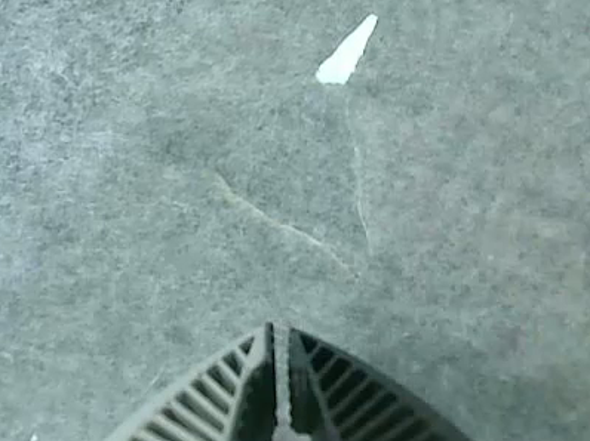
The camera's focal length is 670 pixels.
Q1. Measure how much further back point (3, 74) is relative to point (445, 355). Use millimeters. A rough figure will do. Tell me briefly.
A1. Just about 34 millimeters.

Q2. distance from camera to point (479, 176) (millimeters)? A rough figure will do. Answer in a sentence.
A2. The depth is 168 millimeters.

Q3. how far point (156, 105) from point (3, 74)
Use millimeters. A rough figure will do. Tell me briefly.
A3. Somewhere around 44 millimeters.

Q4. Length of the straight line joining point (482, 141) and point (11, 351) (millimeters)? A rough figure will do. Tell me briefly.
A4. About 127 millimeters, straight-line.

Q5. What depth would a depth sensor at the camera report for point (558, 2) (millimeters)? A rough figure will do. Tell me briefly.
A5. Close to 182 millimeters.

